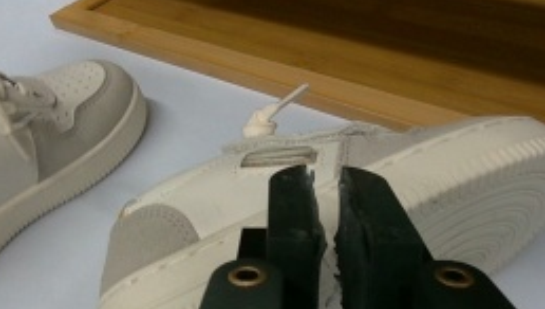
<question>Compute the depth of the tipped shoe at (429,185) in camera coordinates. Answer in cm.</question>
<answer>11.7 cm.</answer>
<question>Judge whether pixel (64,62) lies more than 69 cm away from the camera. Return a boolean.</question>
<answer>False</answer>
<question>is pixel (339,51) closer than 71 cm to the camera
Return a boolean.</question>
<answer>True</answer>
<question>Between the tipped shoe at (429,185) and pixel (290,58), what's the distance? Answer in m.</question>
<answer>0.191 m.</answer>
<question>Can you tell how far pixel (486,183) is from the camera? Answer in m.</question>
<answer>0.122 m.</answer>
